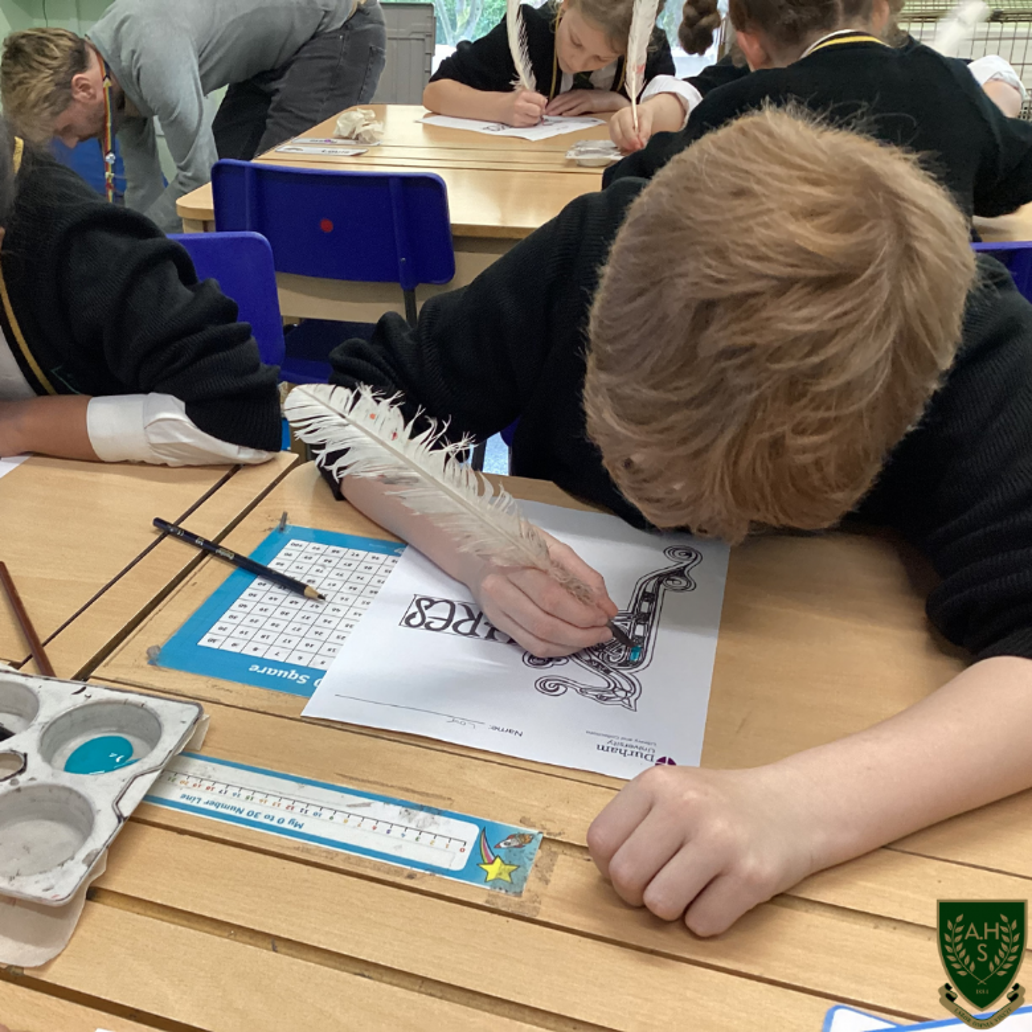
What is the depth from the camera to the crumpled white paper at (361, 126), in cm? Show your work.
Opposite edges: (333, 130), (383, 130)
Physical span across the line of sight ≈ 15.4 cm
Apparent span = 383 - 333 = 50 px
Focal length ≈ 880 px
Depth = focal length × physical span / apparent span = 880 × 15.4 / 50 = 271.0 cm
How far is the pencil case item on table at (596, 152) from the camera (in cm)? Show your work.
Opposite edges: (565, 155), (621, 155)
Physical span across the line of sight ≈ 15.8 cm
Apparent span = 621 - 565 = 56 px
Depth = focal length × physical span / apparent span = 880 × 15.8 / 56 = 248.3 cm
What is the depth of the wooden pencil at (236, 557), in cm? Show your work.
Opposite edges: (153, 522), (324, 599)
Physical span across the line of sight ≈ 19.3 cm
Apparent span = √((324 - 153)² + (599 - 522)²) = 188 px
Depth = focal length × physical span / apparent span = 880 × 19.3 / 188 = 90.3 cm
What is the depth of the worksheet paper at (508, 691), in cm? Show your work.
Opposite edges: (317, 685), (700, 760)
Physical span across the line of sight ≈ 34.5 cm
Apparent span = √((700 - 317)² + (760 - 685)²) = 390 px
Depth = focal length × physical span / apparent span = 880 × 34.5 / 390 = 77.8 cm
